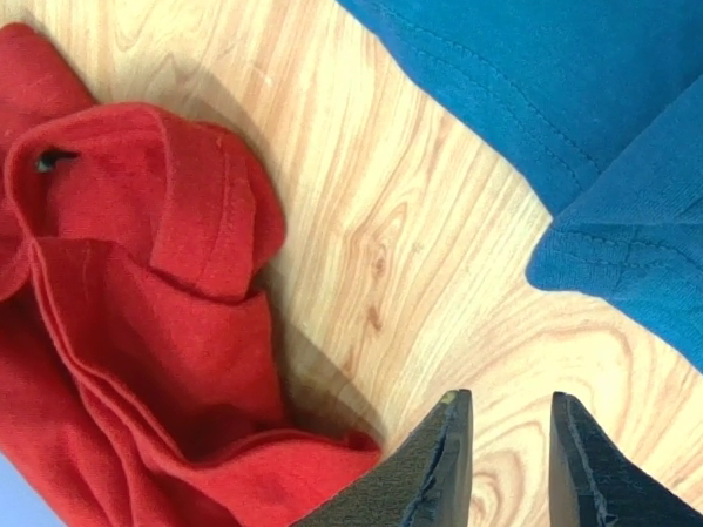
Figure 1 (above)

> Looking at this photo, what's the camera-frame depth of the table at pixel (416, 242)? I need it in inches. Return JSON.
{"result_in": 9.0}
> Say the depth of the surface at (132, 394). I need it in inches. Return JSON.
{"result_in": 9.6}
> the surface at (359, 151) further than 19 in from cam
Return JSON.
{"result": false}
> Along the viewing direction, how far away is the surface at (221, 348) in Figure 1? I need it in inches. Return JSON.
{"result_in": 10.2}
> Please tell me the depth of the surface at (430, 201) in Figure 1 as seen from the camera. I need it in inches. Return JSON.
{"result_in": 8.6}
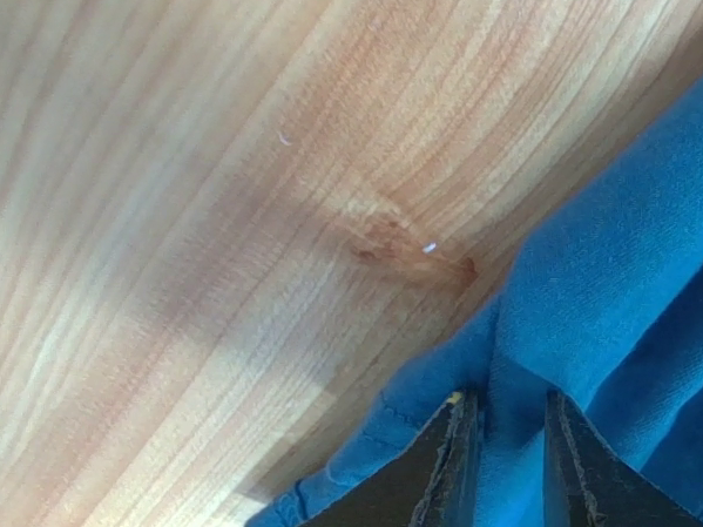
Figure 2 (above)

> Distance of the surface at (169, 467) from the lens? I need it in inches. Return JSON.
{"result_in": 7.0}
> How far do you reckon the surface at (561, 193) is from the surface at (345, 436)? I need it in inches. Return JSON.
{"result_in": 3.0}
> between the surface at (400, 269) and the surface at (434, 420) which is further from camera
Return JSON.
{"result": "surface at (400, 269)"}
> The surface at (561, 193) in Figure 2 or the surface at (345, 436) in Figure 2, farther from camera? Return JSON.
{"result": "surface at (345, 436) in Figure 2"}
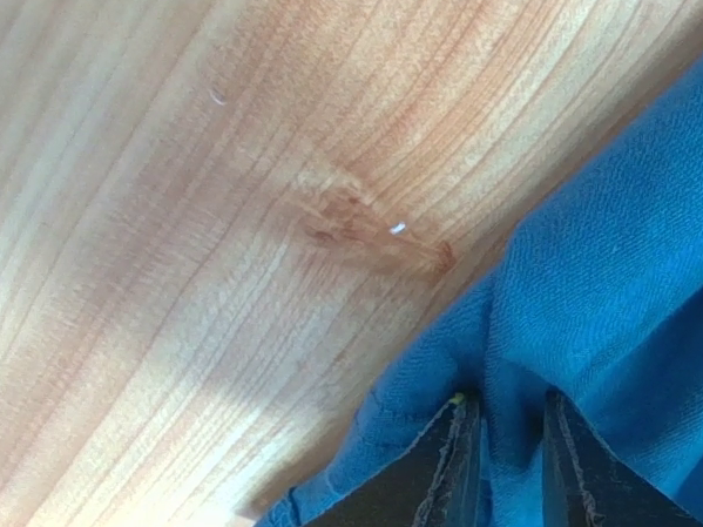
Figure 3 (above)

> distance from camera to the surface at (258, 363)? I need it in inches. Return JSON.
{"result_in": 5.7}
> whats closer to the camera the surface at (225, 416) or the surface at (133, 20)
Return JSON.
{"result": "surface at (133, 20)"}
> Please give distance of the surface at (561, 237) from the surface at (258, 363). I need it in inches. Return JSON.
{"result_in": 2.4}
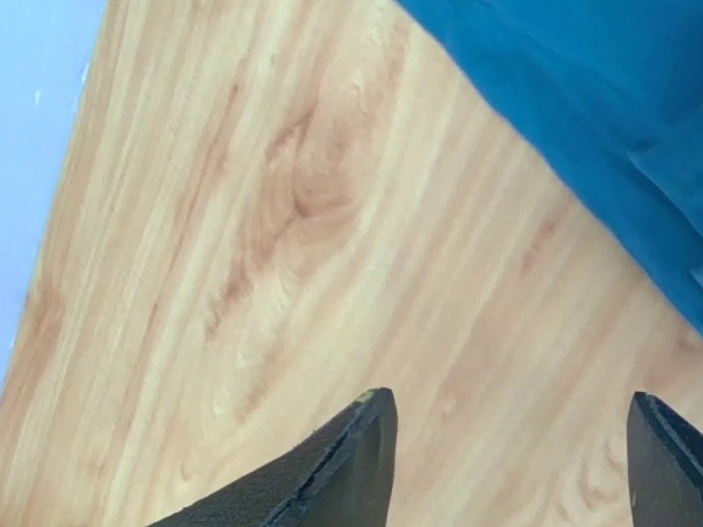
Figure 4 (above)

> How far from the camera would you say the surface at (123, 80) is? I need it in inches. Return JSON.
{"result_in": 16.5}
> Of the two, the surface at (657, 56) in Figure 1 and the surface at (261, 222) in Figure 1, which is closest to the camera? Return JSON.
{"result": "surface at (657, 56) in Figure 1"}
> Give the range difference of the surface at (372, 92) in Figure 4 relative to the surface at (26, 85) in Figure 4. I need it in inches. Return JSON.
{"result_in": -3.5}
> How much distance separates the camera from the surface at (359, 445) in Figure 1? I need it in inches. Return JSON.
{"result_in": 11.1}
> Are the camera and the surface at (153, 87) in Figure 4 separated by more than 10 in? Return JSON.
{"result": true}
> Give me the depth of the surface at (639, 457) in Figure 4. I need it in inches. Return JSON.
{"result_in": 4.9}
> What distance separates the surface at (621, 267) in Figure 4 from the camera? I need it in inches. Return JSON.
{"result_in": 10.6}
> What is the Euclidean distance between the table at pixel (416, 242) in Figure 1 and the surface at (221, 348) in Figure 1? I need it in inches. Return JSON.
{"result_in": 3.0}
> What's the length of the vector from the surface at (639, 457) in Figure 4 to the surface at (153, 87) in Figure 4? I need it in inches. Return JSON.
{"result_in": 13.4}
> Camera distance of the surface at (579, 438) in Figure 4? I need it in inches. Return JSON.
{"result_in": 11.2}
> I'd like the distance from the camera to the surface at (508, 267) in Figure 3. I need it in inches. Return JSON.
{"result_in": 4.9}
